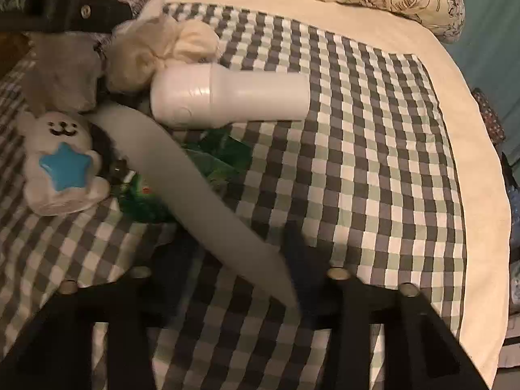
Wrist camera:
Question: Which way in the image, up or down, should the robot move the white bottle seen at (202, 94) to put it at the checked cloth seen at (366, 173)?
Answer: Down

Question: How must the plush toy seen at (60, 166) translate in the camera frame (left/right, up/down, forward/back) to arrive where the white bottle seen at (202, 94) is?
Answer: 0.070 m to the right, 0.041 m up, 0.037 m forward

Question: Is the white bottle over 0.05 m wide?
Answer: No

